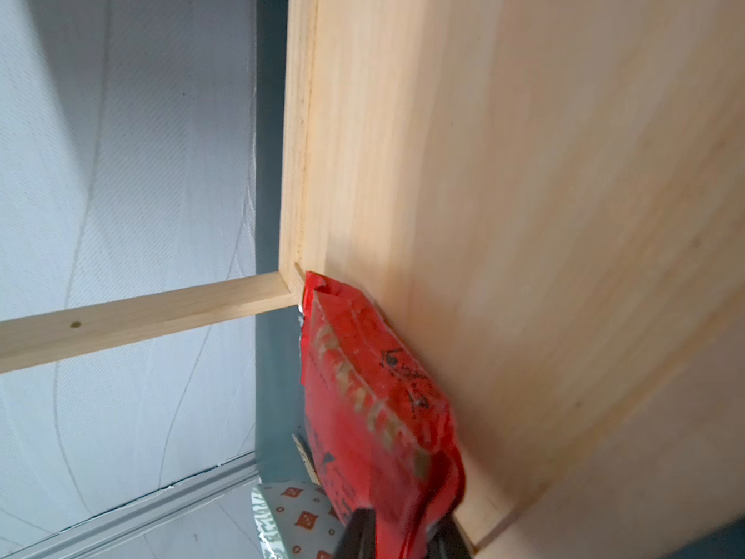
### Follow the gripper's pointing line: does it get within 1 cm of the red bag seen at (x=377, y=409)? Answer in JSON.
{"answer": false}

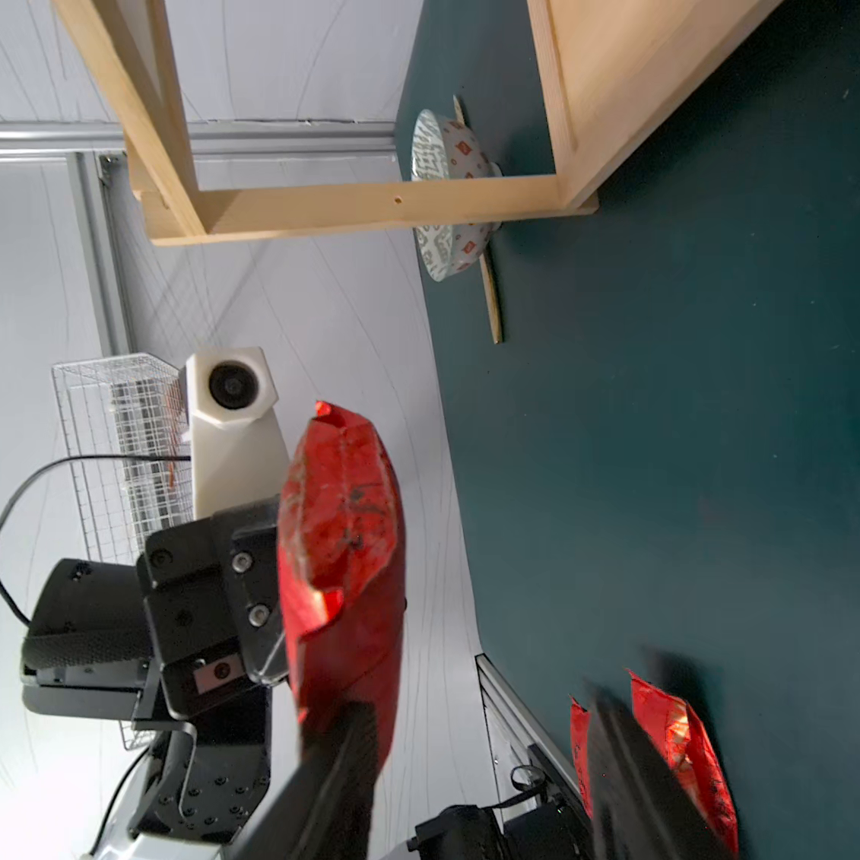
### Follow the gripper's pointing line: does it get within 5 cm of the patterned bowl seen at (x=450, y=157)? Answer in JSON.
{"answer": false}

